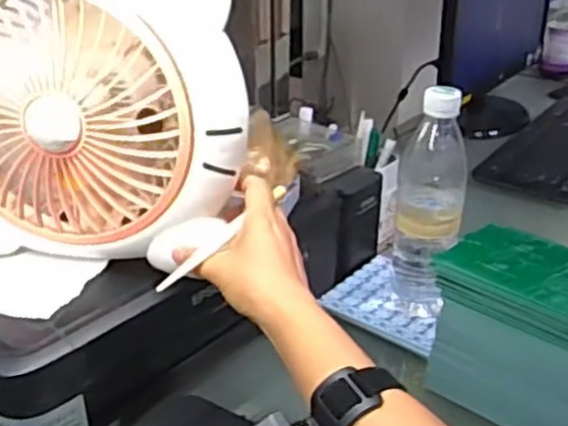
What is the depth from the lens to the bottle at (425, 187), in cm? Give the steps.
Edges: (441, 84), (415, 317)
Actual size across the view ≈ 22.2 cm
Size in pixels = √((441 - 415)² + (317 - 84)²) = 234 px
Focal length ≈ 730 px
Depth = focal length · actual size / size in pixels = 730 · 22.2 / 234 = 69.3 cm
